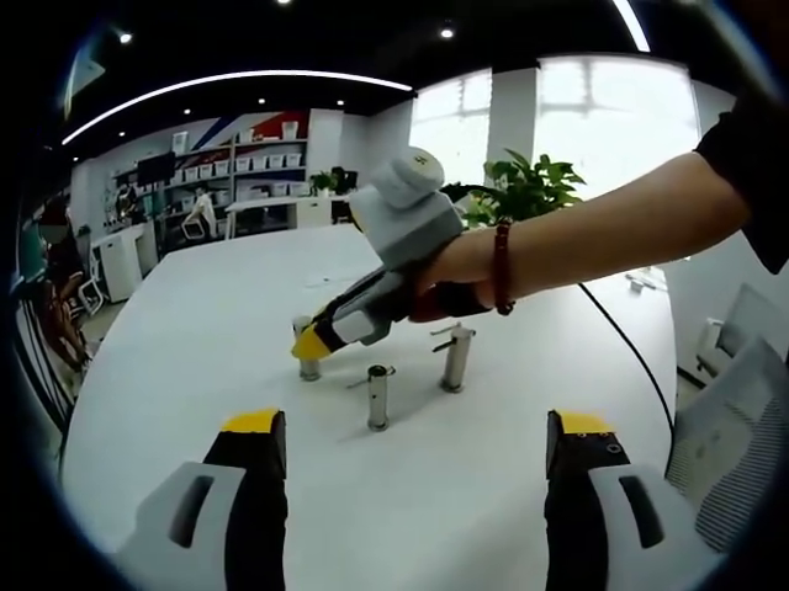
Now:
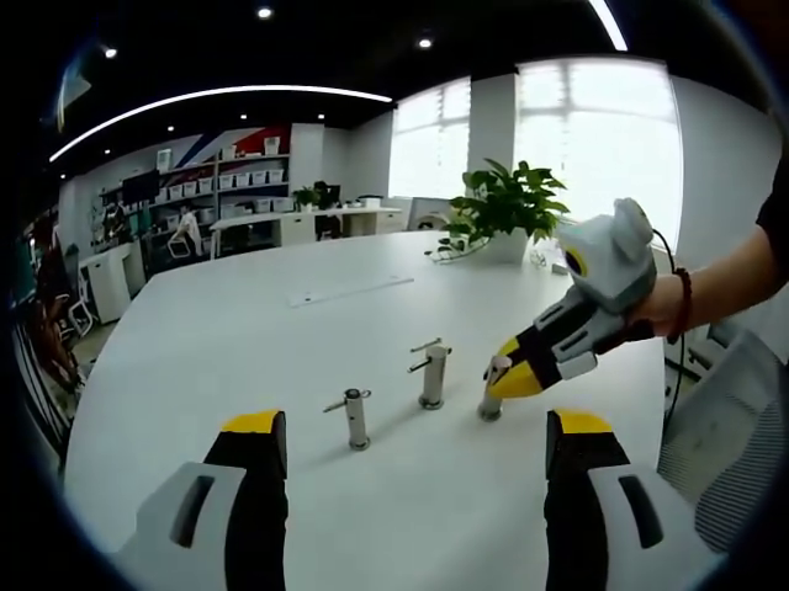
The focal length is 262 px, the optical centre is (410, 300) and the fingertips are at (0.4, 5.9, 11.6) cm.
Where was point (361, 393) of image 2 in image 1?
[386, 370]
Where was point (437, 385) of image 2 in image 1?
[459, 369]
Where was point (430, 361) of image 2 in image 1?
[455, 341]
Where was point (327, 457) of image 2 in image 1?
[345, 437]
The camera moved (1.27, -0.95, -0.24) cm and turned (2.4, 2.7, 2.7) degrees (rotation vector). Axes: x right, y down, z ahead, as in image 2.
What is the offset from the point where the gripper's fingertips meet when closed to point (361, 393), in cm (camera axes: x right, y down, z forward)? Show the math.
In image 1: (386, 370)
Lens distortion: too large to triangulate
Depth by eye ≈ 18.1 cm
Right of the camera ≈ -3.6 cm
Down from the camera ≈ 6.8 cm
Offset = (right, down, depth) - fingertips = (-3.6, 6.8, 18.1) - (0.4, 5.9, 11.6) = (-4.0, 0.9, 6.5) cm
Between the fingers? no
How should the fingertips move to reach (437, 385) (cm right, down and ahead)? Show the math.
In image 1: (459, 369)
Lens distortion: too large to triangulate
Depth by eye ≈ 23.8 cm
Right of the camera ≈ 2.5 cm
Down from the camera ≈ 8.1 cm
Offset = (right, down, depth) - fingertips = (2.5, 8.1, 23.8) - (0.4, 5.9, 11.6) = (2.1, 2.2, 12.2) cm
Between the fingers? no
